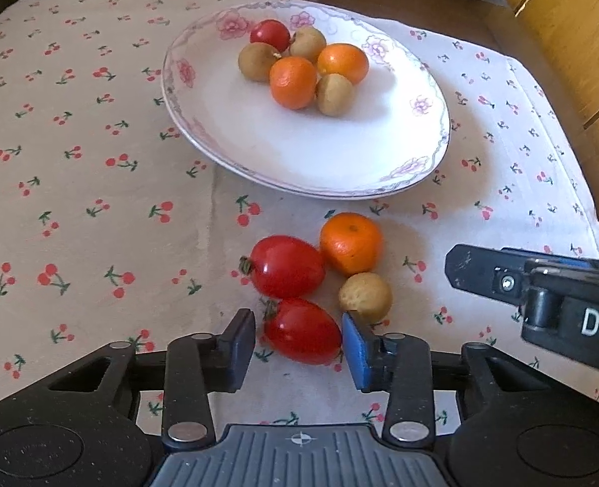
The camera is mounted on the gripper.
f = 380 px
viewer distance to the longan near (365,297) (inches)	7
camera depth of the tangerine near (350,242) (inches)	7
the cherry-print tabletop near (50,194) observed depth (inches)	7
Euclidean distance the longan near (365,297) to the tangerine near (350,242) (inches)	1
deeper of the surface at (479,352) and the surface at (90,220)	surface at (90,220)
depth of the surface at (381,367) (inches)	4
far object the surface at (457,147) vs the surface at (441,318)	surface at (457,147)
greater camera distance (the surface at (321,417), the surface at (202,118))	surface at (202,118)
